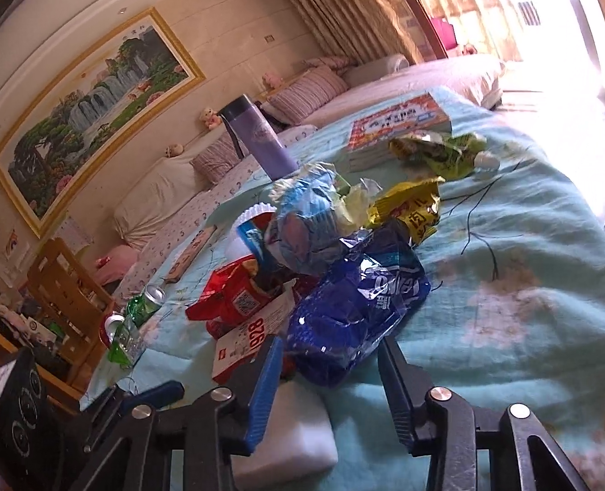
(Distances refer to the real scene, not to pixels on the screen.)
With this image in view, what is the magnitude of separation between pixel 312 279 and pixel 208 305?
0.094 metres

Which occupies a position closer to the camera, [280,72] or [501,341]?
[501,341]

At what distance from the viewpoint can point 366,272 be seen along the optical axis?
0.512ft

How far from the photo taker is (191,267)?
0.519 meters

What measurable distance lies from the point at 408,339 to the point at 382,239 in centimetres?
6.6

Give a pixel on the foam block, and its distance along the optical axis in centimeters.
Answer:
[290,438], 11.3 centimeters

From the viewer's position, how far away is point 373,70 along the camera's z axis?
201.3 centimetres

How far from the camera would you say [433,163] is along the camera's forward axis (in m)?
0.277

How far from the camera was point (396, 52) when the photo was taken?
1.921 metres

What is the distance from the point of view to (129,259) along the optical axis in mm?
1769

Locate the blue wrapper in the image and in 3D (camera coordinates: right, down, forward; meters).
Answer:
[358,307], at (0.030, 0.033, 0.143)

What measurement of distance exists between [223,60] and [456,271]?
2.819m

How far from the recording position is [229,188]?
1662 millimetres

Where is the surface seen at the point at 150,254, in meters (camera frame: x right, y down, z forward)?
(-1.000, 0.037, 1.628)

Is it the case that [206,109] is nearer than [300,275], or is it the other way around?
[300,275]

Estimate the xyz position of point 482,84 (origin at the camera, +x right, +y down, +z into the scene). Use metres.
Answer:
(1.001, -0.972, 1.162)

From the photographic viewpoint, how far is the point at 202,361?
0.266m

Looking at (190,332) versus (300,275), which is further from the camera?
(190,332)

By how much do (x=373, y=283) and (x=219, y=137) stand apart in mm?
2293

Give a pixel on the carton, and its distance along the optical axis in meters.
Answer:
[249, 339], 0.201 meters
